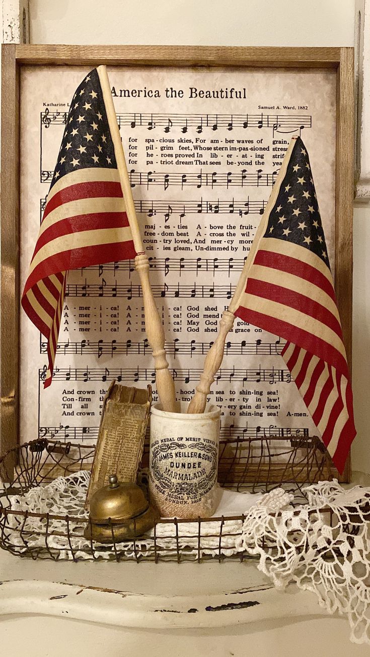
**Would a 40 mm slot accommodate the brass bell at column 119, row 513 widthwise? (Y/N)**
N

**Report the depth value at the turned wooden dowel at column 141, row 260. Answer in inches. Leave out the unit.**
36.0

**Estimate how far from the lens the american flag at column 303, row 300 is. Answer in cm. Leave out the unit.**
86.0

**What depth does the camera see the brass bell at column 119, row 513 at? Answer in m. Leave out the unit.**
0.821

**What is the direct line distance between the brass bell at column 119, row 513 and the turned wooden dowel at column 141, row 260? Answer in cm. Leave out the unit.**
31.1

